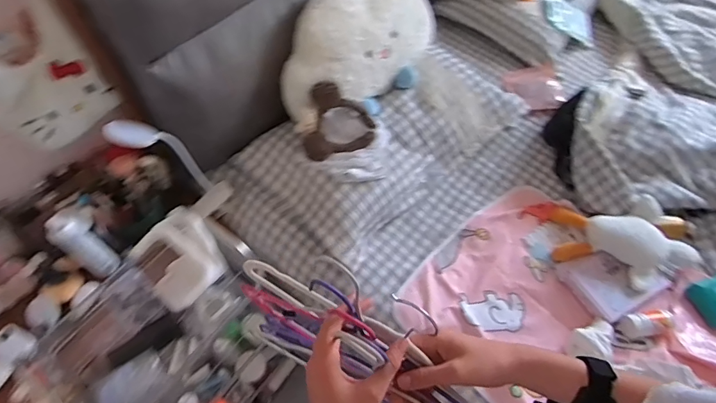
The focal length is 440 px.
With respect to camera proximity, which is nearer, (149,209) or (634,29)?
(149,209)

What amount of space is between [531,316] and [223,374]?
77.3cm

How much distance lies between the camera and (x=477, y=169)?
1.277 meters

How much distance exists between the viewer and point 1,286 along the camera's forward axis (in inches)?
39.57

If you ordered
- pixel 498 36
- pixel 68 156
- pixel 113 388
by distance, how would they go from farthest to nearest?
pixel 498 36, pixel 68 156, pixel 113 388

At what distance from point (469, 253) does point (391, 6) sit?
0.682 meters

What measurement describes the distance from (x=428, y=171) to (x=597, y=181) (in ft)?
1.448

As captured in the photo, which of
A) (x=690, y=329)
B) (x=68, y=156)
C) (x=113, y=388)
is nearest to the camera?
(x=113, y=388)

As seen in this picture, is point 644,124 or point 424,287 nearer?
point 424,287

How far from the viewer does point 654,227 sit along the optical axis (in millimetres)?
1098

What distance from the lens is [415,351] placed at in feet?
1.443

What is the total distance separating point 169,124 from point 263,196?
29.8 centimetres

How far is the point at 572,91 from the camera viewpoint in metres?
1.421

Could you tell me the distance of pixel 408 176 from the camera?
1150mm

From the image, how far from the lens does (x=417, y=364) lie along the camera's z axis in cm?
44.8

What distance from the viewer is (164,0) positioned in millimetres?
821

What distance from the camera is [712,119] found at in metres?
1.265

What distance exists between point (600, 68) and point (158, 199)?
1456 mm

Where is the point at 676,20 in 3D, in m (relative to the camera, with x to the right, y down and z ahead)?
(1.203, -0.681, 1.648)

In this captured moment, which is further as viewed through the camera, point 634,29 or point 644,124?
point 634,29

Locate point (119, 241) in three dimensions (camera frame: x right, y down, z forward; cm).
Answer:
(-59.5, 10.0, 109.7)

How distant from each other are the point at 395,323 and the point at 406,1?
852 mm

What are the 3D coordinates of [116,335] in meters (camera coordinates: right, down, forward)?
(-0.395, 0.220, 0.719)
